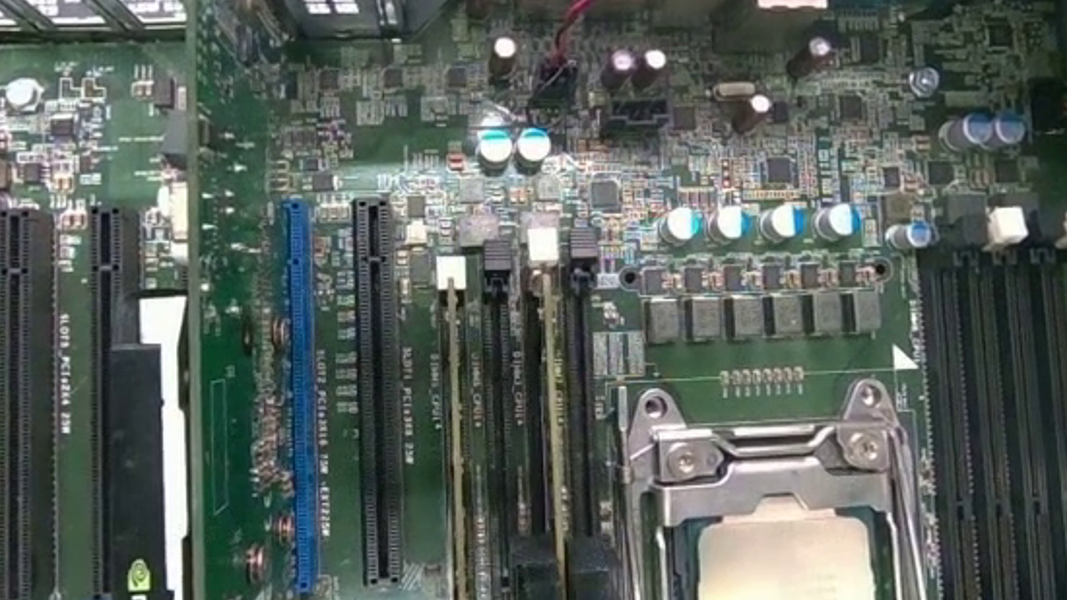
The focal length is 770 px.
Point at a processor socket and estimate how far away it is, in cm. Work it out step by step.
Pixel: (778, 556)
Opposite edges: (624, 540), (918, 530)
Span in pixels = √((918 - 624)² + (540 - 530)²) = 294 px
Actual span ≈ 7.4 cm
Depth = focal length · actual span / span in pixels = 770 · 7.4 / 294 = 19.4 cm
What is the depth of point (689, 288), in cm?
19.2
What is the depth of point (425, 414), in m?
0.187
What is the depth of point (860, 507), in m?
0.190
